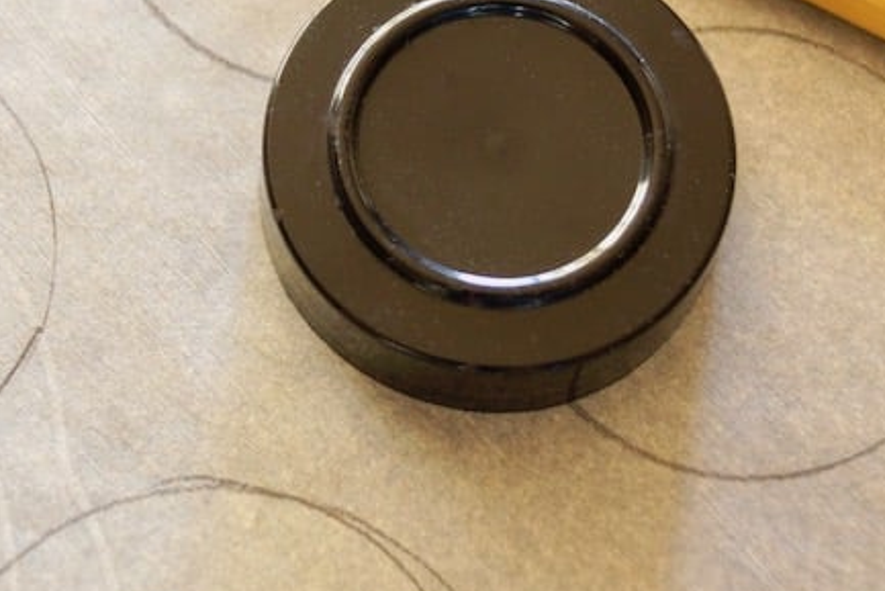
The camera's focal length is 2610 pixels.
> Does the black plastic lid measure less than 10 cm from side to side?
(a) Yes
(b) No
a
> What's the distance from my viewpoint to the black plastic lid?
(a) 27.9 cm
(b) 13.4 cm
a
